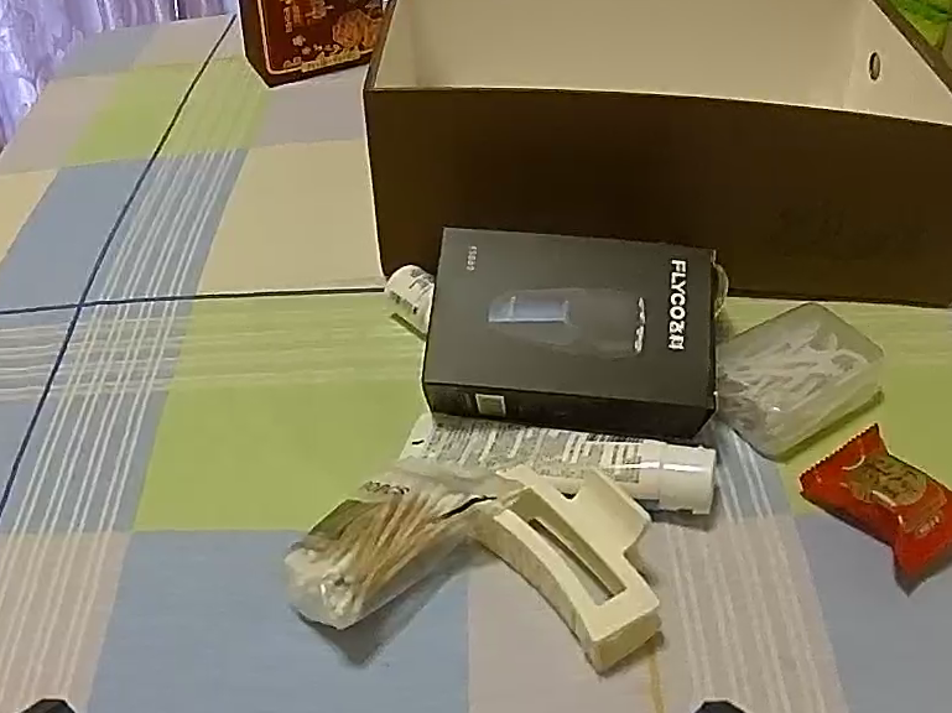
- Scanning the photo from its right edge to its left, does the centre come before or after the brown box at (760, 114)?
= after
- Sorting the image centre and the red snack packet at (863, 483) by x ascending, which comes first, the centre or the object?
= the centre
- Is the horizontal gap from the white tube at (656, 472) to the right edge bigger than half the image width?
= no
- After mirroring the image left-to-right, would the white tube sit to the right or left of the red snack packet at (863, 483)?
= right
